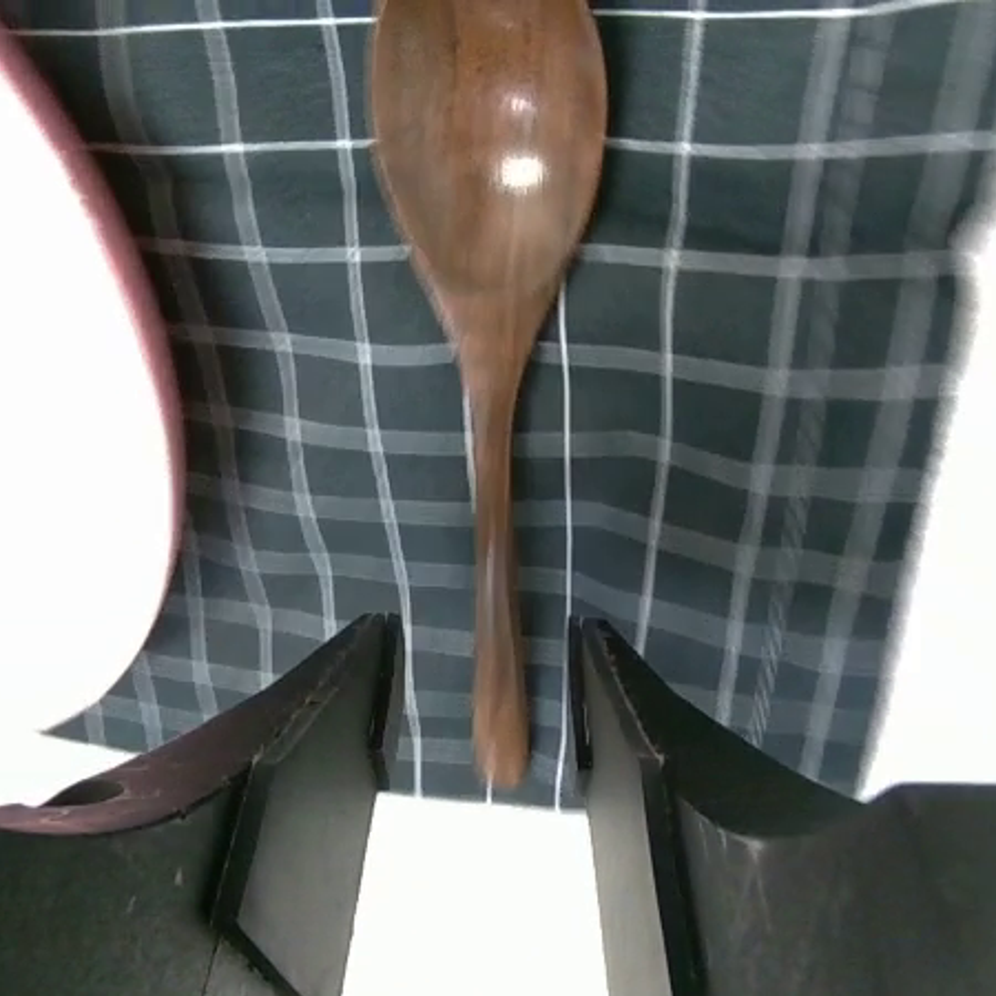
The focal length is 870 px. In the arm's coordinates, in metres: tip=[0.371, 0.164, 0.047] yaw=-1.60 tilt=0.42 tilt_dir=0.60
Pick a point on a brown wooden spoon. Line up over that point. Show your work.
Brown wooden spoon: at (488, 266)
Going straight down, the gripper lands at: (512, 573)
Gap right in the image ≈ -0.002 m
Gap up in the image ≈ 0.059 m
Image right, in the arm's axes = (cos(yaw), sin(yaw)) = (cos(-1.60), sin(-1.60)) = (-0.029, -1.000)
Image up, in the arm's axes = (-sin(yaw), cos(yaw)) = (1.000, -0.029)
Move = gap right × image right + gap up × image up = -0.002 × (-0.029, -1.000) + 0.059 × (1.000, -0.029) = (0.059, 0.000) m
New position = tip + move = (0.371, 0.164) + (0.059, 0.000) = (0.430, 0.164) m
Length of the move = √(0.059² + 0.000²) = 0.059 m
Lined up before moving (within 0.02 m)? 0.059 ≥ 0.02, so no
